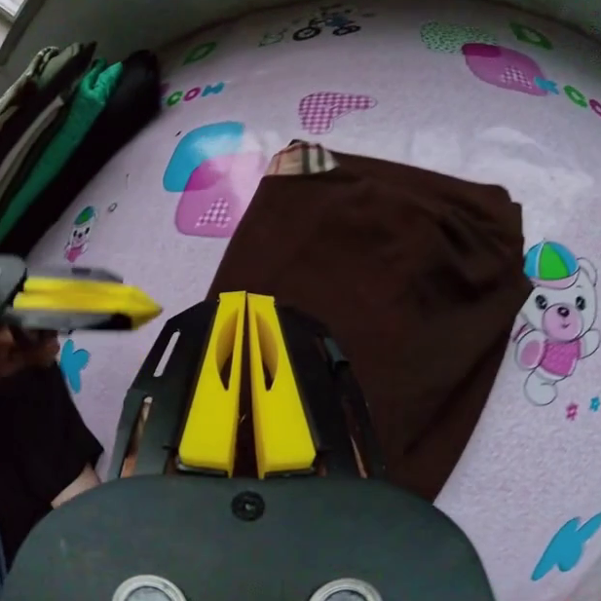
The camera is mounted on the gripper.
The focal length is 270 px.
Checking: how far is the surface at <348, 272> from my camera right now?
Answer:
roughly 27.6 cm
does the surface at <352, 143> sit further than 15 cm away from the lens
(yes/no)
Answer:
yes
What's the distance from my viewpoint to the surface at <20, 145>?
Answer:
roughly 31.9 cm
does the surface at <66, 154> sit closer to the lens than the surface at <480, 236> does
(yes/no)
Answer:
no
Is the separation between the surface at <339, 319> and the camera under 20 cm? (yes/no)
Answer:
no
The surface at <469, 347> — depth?
Answer:
roughly 23.8 cm
Measure the straight-line distance from the surface at <480, 236> to the surface at <352, 143>.
Answer:
roughly 19.4 cm
